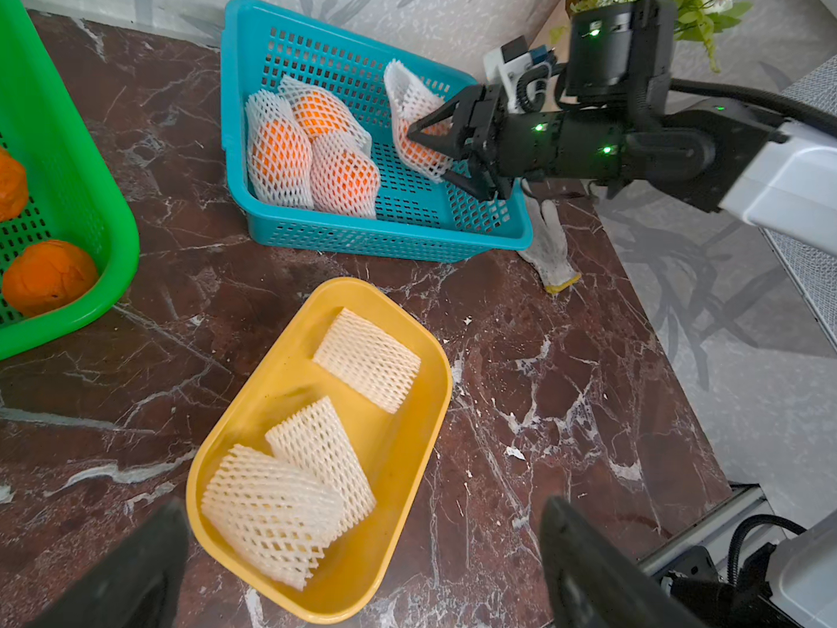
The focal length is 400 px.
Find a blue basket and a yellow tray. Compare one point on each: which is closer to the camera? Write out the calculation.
Blue basket: pixel (267, 34), depth ≈ 44.1 cm
Yellow tray: pixel (392, 440), depth ≈ 39.9 cm
Depths: 39.9 < 44.1
Closer to the camera: yellow tray
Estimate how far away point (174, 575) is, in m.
0.089
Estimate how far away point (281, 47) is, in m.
0.459
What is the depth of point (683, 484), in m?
0.568
